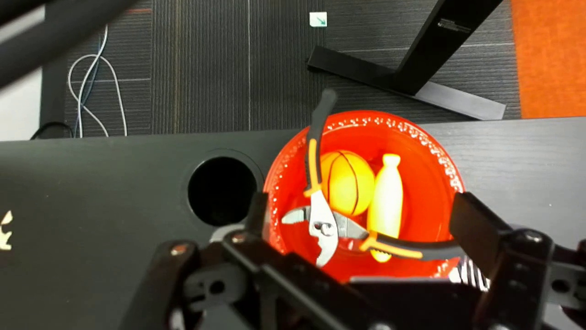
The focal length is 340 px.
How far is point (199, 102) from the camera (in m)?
1.11
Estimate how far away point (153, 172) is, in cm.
34.8
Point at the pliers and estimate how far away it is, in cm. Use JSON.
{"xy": [322, 219], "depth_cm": 27.9}
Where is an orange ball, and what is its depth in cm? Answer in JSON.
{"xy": [347, 183], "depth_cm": 28.1}
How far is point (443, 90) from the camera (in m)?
1.00
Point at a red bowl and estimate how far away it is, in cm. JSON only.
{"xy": [436, 154], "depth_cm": 28.7}
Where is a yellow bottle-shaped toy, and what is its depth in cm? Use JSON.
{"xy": [386, 197], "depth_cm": 29.2}
